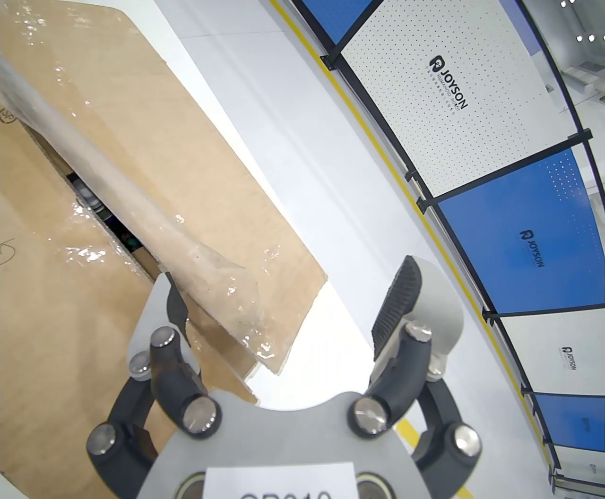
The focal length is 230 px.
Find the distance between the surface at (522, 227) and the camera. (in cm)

171.5 centimeters.

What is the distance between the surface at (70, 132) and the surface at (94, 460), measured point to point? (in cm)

16.6 centimeters.

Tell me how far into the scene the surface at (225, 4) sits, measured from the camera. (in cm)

134.3 centimeters.

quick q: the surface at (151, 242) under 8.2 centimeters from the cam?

No.

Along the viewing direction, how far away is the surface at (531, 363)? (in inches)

89.1 inches.

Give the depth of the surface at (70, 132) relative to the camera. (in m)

0.128 meters.

